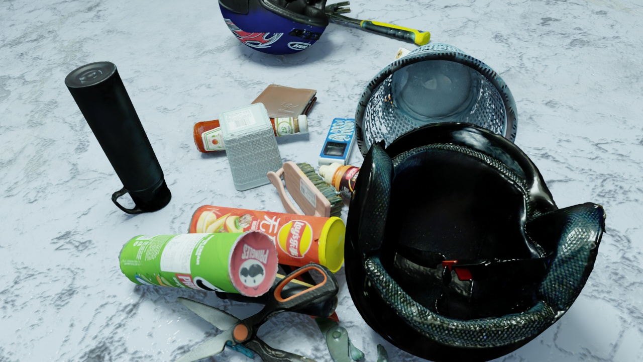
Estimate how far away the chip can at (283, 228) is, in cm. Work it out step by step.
Edges: (189, 231), (344, 245)
True span across the view ≈ 21.2 cm
Span in pixels = √((344 - 189)² + (245 - 231)²) = 156 px
Focal length ≈ 460 px
Depth = focal length × true span / span in pixels = 460 × 21.2 / 156 = 62.5 cm
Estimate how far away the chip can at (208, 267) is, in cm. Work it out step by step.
Edges: (119, 263), (278, 263)
True span across the view ≈ 19.6 cm
Span in pixels = 278 - 119 = 159 px
Depth = focal length × true span / span in pixels = 460 × 19.6 / 159 = 56.7 cm
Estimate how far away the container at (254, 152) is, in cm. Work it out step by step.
Edges: (241, 107), (261, 186)
True span across the view ≈ 13.6 cm
Span in pixels = √((261 - 241)² + (186 - 107)²) = 81 px
Depth = focal length × true span / span in pixels = 460 × 13.6 / 81 = 77.2 cm
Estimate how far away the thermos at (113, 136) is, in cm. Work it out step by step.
Edges: (89, 63), (149, 212)
True span across the view ≈ 23.9 cm
Span in pixels = √((149 - 89)² + (212 - 63)²) = 161 px
Depth = focal length × true span / span in pixels = 460 × 23.9 / 161 = 68.3 cm
